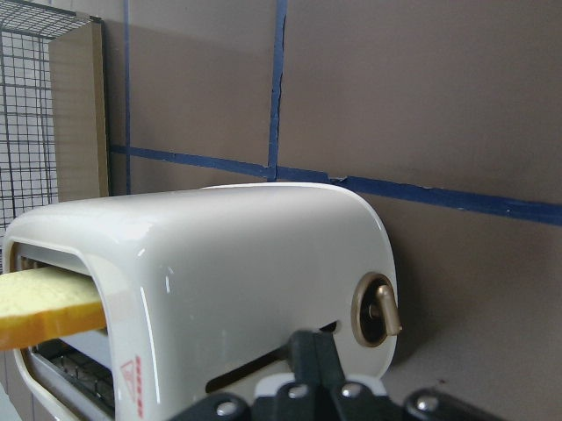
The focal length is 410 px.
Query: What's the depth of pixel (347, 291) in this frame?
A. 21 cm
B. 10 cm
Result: A
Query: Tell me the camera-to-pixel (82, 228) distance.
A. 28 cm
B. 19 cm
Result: B
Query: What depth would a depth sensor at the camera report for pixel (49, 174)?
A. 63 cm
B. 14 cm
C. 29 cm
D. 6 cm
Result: A
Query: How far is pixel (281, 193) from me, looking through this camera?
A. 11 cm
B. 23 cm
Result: B
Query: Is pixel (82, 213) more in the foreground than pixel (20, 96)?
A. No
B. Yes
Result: B
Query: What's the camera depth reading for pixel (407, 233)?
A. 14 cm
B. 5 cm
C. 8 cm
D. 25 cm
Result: D
